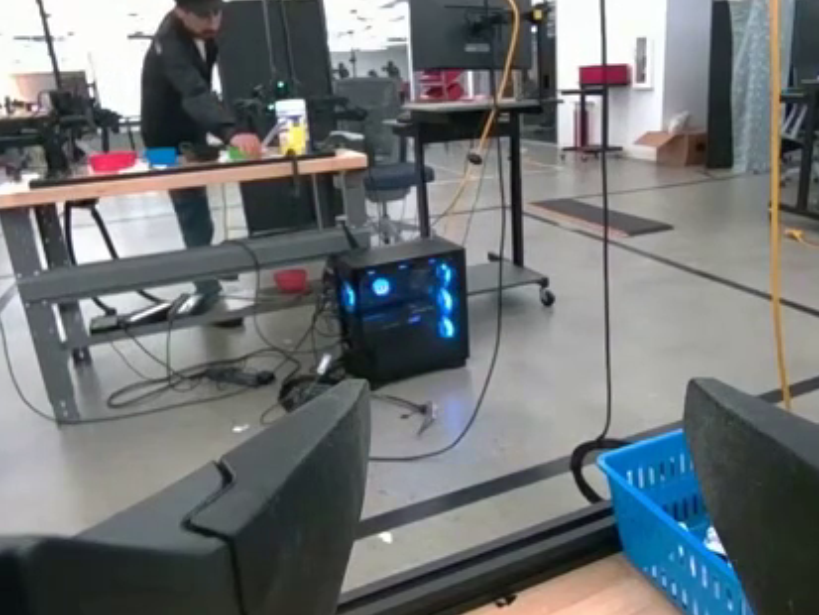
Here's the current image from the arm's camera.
offset from gripper axis to the blue tray at (x=701, y=598):
9.0 centimeters to the right, 16.1 centimeters down
end effector to the blue tray at (x=701, y=598) axial:
11.4 centimeters
